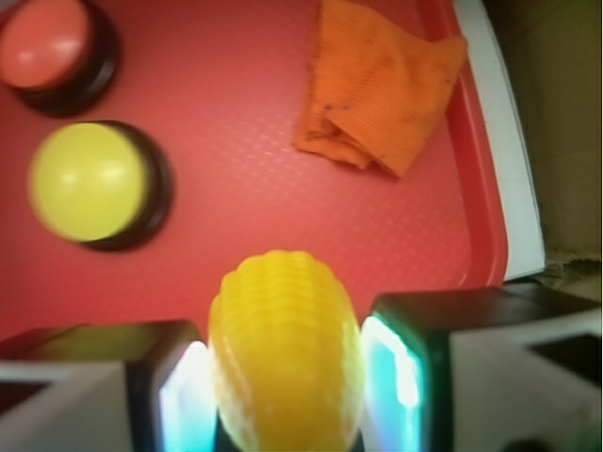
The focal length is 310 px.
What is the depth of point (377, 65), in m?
0.178
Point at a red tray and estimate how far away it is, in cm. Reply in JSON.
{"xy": [212, 79], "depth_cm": 21.0}
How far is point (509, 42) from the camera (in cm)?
21.5
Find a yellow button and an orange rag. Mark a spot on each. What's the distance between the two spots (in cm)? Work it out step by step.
Yellow button: at (87, 173), depth ≈ 17.4 cm
Orange rag: at (382, 84), depth ≈ 17.7 cm
Difference in the image plane ≈ 17.9 cm
Depth difference = 17.7 − 17.4 = 0.3 cm
Straight-line distance = √(difference in the image plane² + depth difference²) = √(17.9² + 0.3²) = 17.9 cm
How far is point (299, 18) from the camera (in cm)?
21.1
